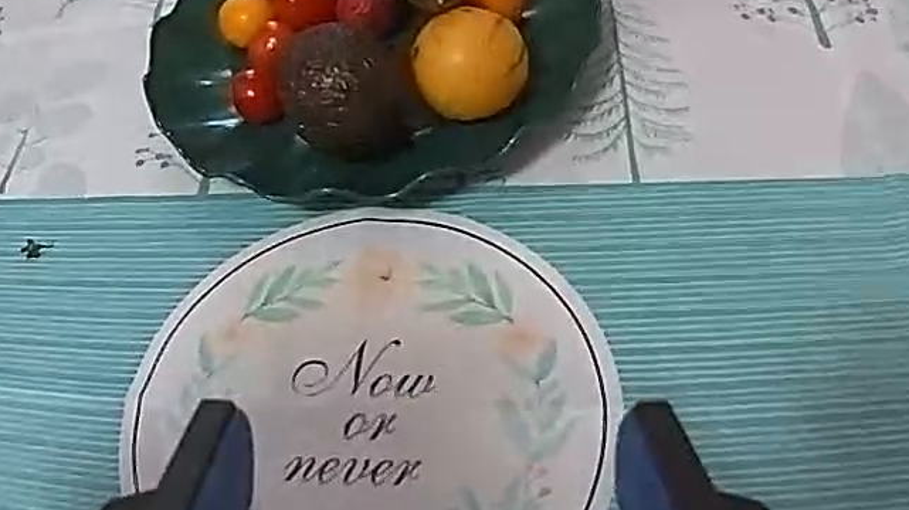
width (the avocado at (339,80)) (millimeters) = 58
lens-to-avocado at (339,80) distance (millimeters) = 378
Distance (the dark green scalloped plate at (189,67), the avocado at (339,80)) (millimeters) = 122
